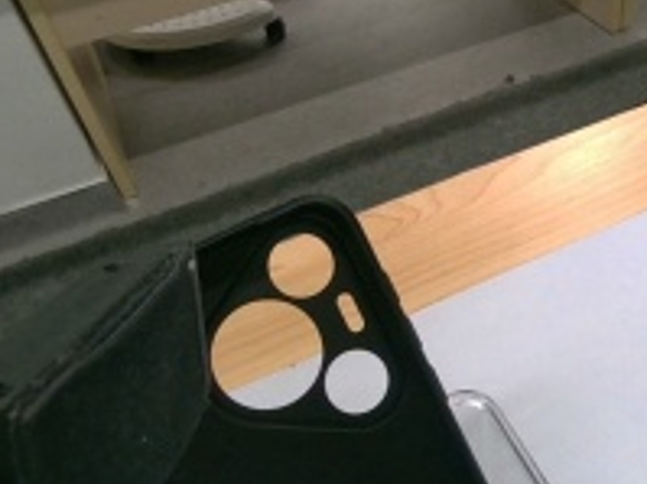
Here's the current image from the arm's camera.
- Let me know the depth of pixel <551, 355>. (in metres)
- 0.29 m
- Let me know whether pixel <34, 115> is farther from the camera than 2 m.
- No
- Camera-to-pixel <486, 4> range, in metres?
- 1.80 m
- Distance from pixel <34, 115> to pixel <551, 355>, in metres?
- 1.19 m
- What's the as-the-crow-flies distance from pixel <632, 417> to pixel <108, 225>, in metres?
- 1.28 m
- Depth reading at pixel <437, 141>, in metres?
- 1.43 m
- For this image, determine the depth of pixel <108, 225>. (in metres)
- 1.43 m
